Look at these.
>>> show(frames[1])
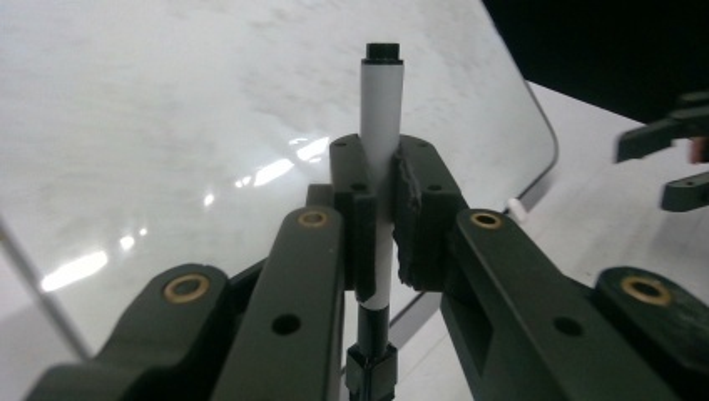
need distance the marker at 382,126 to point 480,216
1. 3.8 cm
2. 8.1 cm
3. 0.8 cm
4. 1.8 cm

1. 3.8 cm

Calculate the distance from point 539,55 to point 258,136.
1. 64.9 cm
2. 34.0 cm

1. 64.9 cm

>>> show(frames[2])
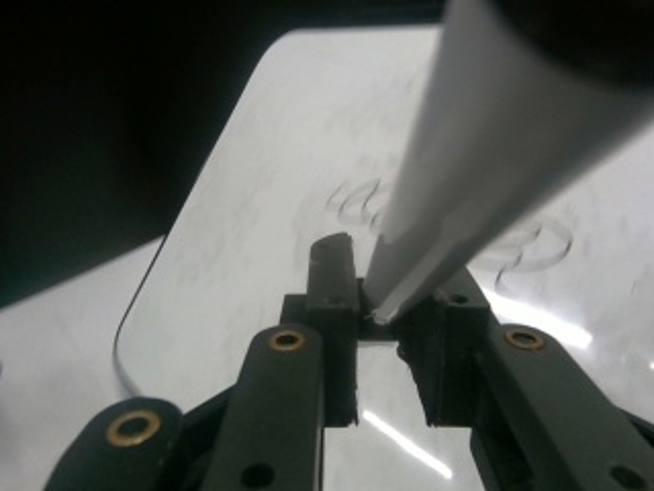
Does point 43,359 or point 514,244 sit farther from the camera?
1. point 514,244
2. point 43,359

2. point 43,359

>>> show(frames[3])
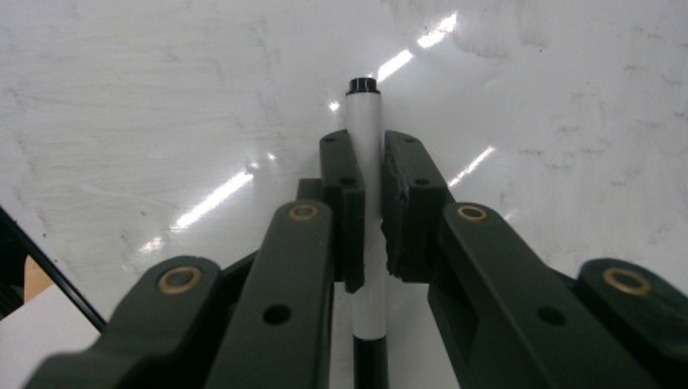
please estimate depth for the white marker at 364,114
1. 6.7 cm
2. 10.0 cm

2. 10.0 cm

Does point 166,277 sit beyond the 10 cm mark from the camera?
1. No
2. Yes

1. No

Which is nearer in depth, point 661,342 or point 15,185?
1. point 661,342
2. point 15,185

1. point 661,342

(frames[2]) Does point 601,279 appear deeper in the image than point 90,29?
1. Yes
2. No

2. No

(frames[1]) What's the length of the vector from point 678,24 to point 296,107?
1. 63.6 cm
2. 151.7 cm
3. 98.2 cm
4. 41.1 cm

1. 63.6 cm

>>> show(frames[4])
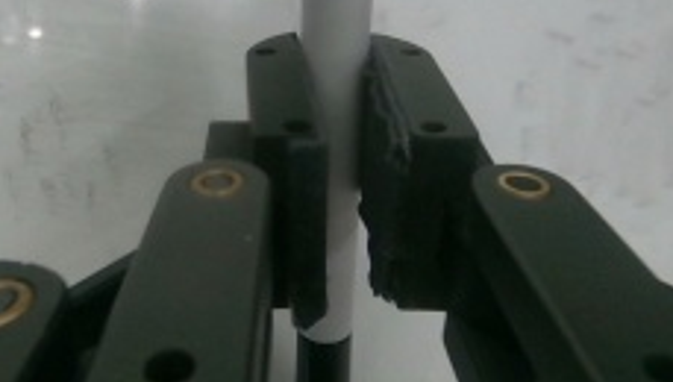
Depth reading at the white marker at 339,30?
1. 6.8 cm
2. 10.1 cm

2. 10.1 cm

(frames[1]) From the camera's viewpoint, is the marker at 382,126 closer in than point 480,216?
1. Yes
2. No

2. No

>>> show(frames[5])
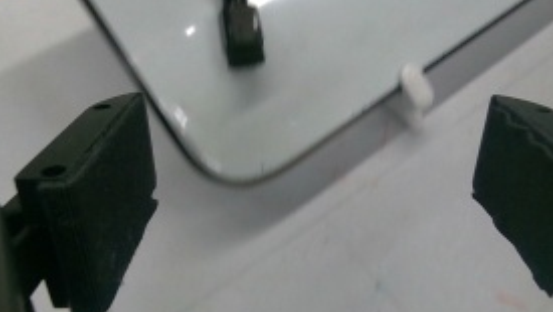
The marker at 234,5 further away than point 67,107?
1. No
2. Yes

1. No

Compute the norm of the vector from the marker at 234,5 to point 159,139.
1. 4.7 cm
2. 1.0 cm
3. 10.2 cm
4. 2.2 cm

3. 10.2 cm

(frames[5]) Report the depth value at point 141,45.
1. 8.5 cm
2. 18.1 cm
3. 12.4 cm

2. 18.1 cm

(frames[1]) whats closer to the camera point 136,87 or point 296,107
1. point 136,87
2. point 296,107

1. point 136,87

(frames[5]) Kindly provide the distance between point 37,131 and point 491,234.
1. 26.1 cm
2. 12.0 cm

1. 26.1 cm

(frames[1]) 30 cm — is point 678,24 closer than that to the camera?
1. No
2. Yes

1. No

